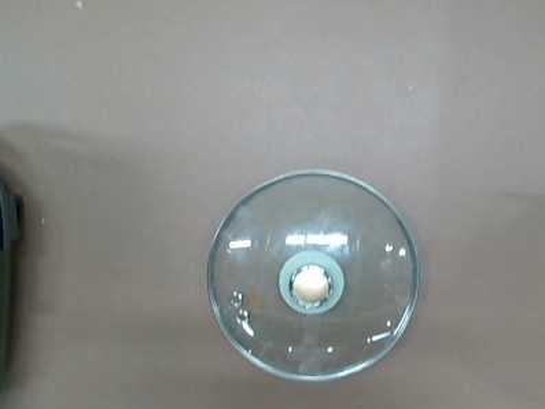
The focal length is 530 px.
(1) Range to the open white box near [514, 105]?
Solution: I can't find the open white box in this picture.
(2) Locate the lid and estimate the distance from the camera (millimeters).
Solution: [312, 279], 550 mm
